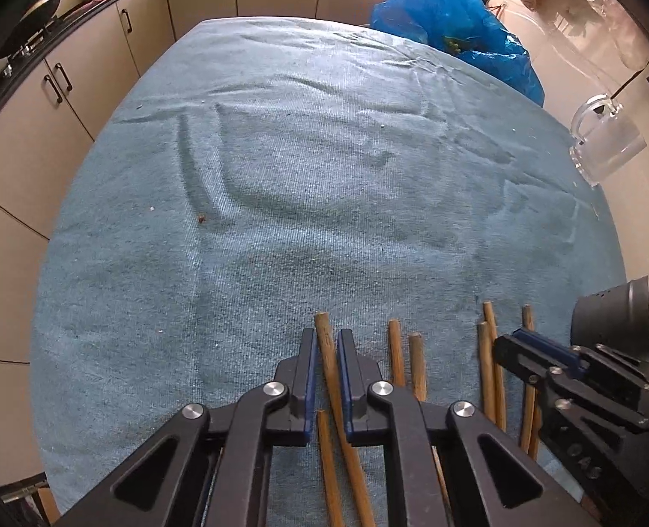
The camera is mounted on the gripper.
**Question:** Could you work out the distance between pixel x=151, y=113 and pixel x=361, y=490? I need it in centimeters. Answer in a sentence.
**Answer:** The vector from pixel x=151, y=113 to pixel x=361, y=490 has a length of 30.1 cm.

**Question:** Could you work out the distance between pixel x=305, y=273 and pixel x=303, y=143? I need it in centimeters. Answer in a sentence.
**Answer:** The vector from pixel x=305, y=273 to pixel x=303, y=143 has a length of 9.0 cm.

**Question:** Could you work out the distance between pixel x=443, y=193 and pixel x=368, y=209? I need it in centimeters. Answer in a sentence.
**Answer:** The vector from pixel x=443, y=193 to pixel x=368, y=209 has a length of 6.2 cm.

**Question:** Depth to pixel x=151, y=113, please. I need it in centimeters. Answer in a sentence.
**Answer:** Relative to the camera, pixel x=151, y=113 sits at a depth of 15.6 cm.

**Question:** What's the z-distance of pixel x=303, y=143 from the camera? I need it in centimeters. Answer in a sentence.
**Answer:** In this image, the depth of pixel x=303, y=143 is roughly 16.3 cm.

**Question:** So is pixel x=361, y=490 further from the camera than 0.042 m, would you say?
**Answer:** yep

